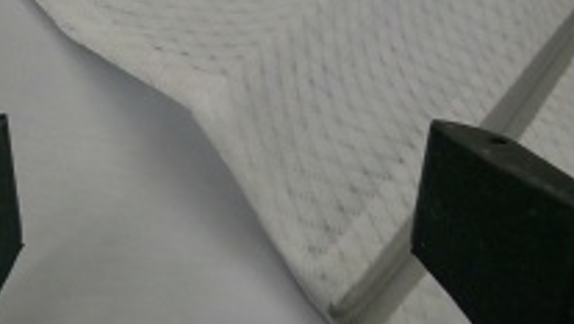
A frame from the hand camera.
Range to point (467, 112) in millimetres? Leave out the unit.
197
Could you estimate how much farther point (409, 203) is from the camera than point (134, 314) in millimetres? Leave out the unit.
36
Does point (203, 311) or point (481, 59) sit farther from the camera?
point (481, 59)
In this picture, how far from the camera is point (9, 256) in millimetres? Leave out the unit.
92
